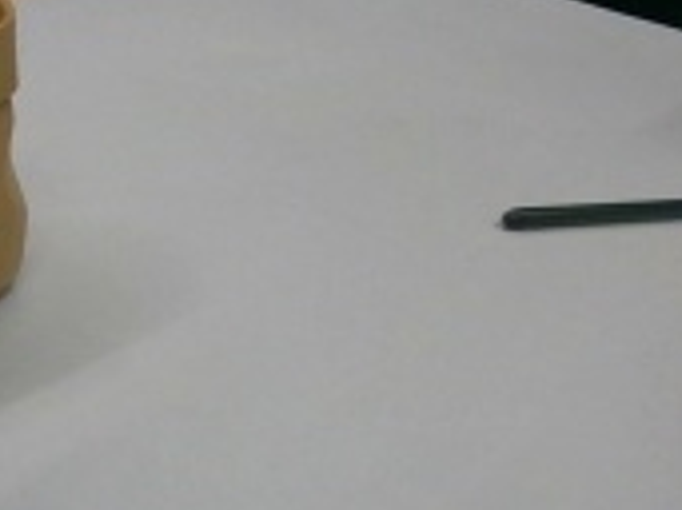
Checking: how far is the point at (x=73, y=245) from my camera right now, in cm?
26.4 cm
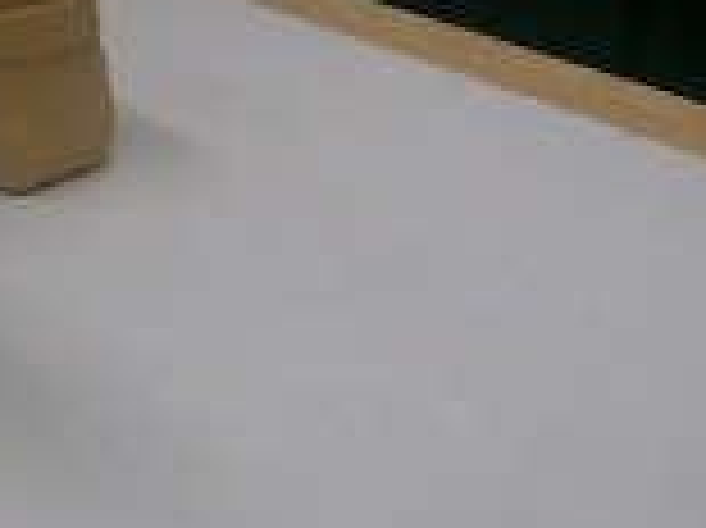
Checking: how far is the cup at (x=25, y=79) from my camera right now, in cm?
38.6 cm
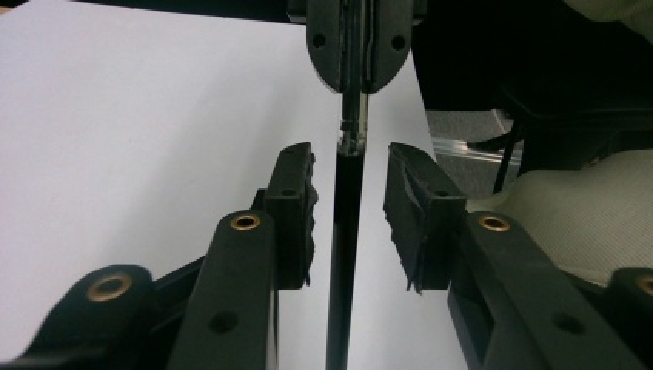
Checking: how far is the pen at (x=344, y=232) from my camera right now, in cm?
9.9 cm
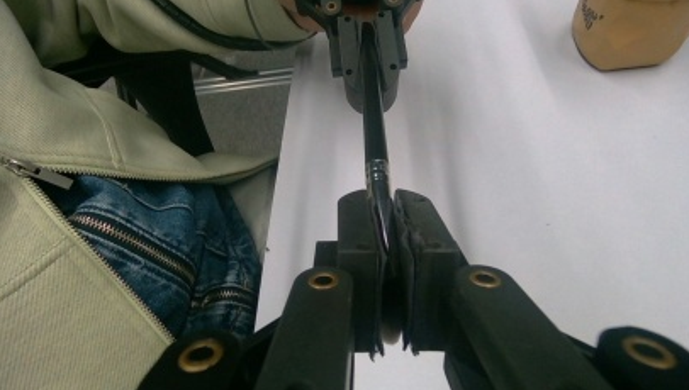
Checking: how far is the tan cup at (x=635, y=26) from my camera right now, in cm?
25.3 cm
